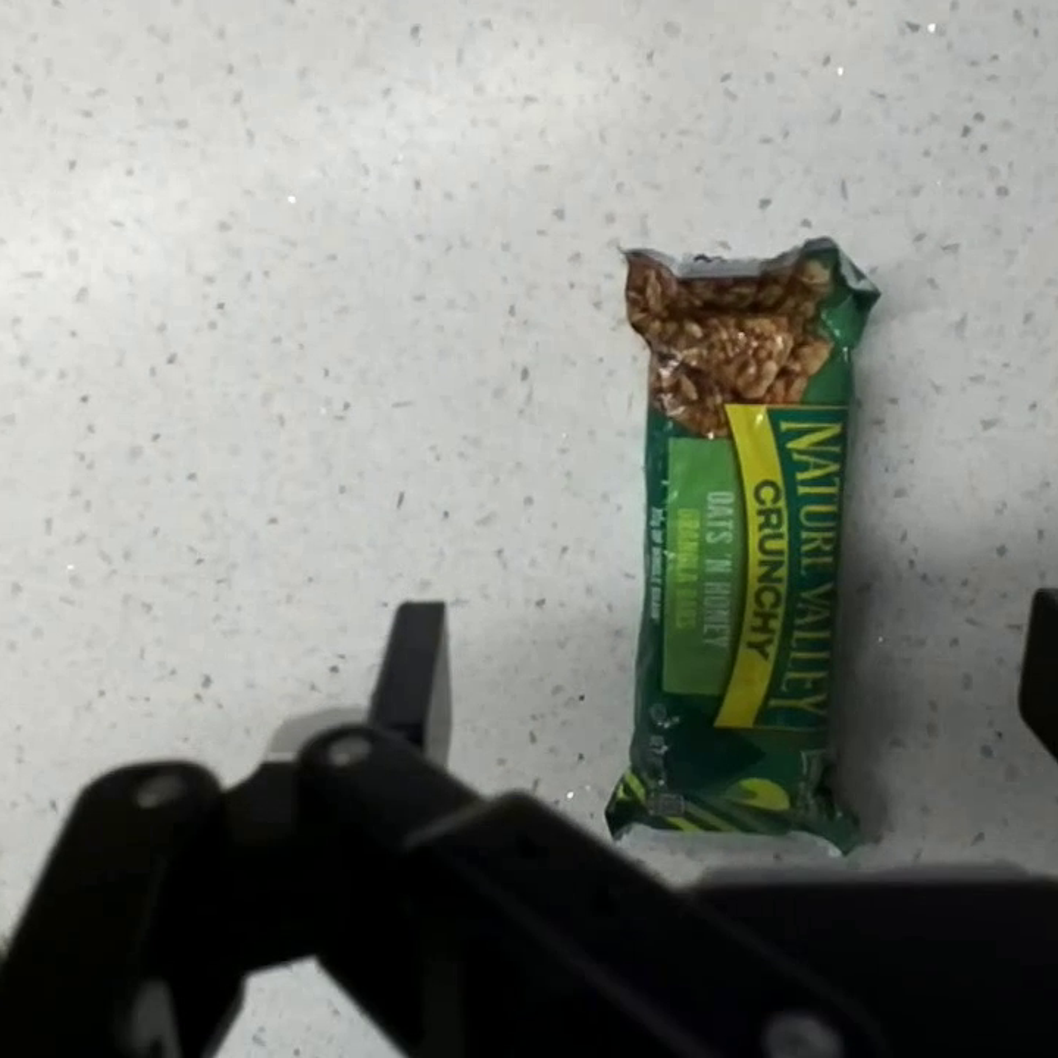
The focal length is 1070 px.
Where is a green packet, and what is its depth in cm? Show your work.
Location: (751, 325)
Opposite edges: (731, 831), (753, 262)
Span in the image = √((753 − 731)² + (831 − 262)²) = 569 px
True span ≈ 11.7 cm
Depth = focal length × true span / span in the image = 1070 × 11.7 / 569 = 22.0 cm
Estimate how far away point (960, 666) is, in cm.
23.7
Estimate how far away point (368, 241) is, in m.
0.23
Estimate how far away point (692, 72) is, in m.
0.22
